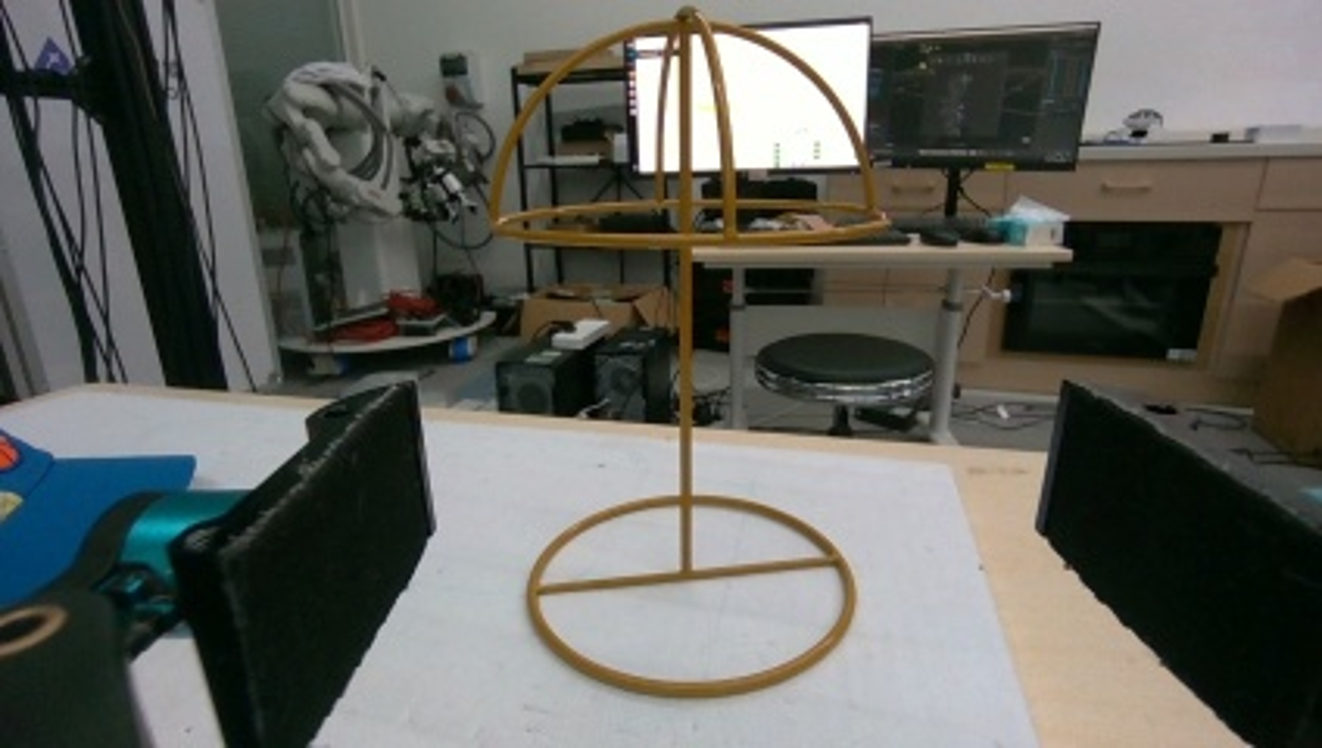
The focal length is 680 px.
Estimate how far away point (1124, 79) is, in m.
2.500
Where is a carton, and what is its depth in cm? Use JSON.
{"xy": [1286, 406], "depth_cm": 188.8}
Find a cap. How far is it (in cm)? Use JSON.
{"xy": [57, 490], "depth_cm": 39.7}
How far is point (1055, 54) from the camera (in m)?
1.532
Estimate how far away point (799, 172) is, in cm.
171.9
